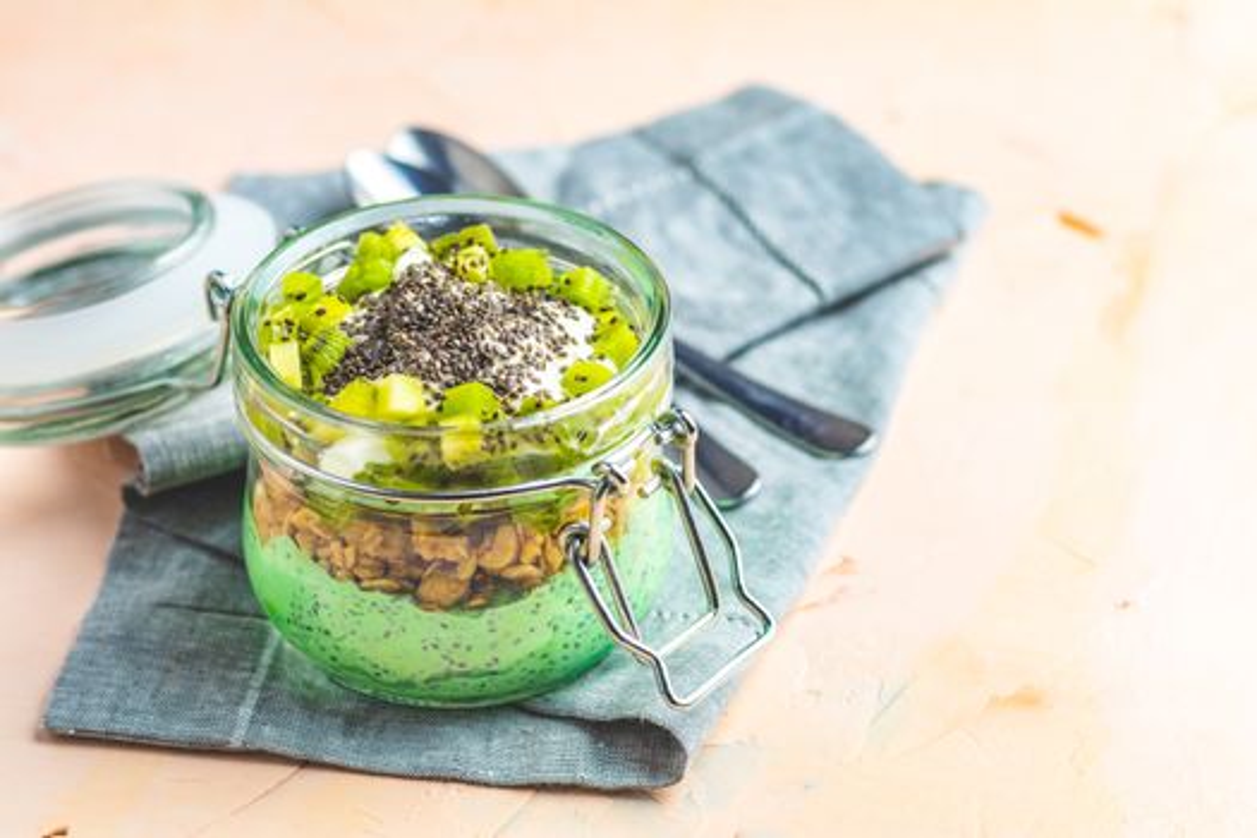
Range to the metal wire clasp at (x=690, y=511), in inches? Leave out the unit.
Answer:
21.4
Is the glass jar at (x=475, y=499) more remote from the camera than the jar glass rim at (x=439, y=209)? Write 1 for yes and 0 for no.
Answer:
0
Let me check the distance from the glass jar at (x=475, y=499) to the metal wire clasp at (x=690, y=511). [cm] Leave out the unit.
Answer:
5.5
